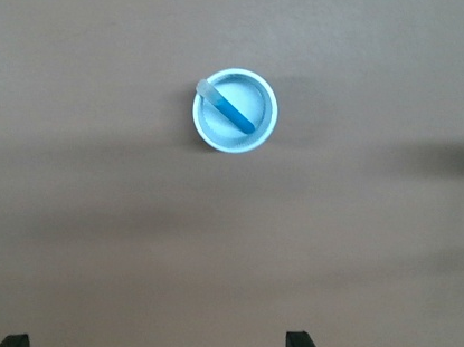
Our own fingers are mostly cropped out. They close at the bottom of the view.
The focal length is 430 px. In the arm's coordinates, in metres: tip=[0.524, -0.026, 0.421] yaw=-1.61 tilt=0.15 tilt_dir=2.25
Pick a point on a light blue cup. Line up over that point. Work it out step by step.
Light blue cup: at (240, 86)
Spot straight below the gripper: (212, 159)
Gap right in the picture ≈ 0.034 m
Gap up in the picture ≈ 0.093 m
Picture right, in the arm's axes = (cos(yaw), sin(yaw)) = (cos(-1.61), sin(-1.61)) = (-0.039, -0.999)
Picture up, in the arm's axes = (-sin(yaw), cos(yaw)) = (0.999, -0.039)
Move = gap right * picture right + gap up * picture up = 0.034 * (-0.039, -0.999) + 0.093 * (0.999, -0.039) = (0.092, -0.038) m
Target = tip + move = (0.524, -0.026) + (0.092, -0.038) = (0.616, -0.064) m
Length of the move = sqrt(0.092^2 + (-0.038)^2) = 0.100 m
Lined up to begin with (within 0.02 m)? 0.100 >= 0.02, so no
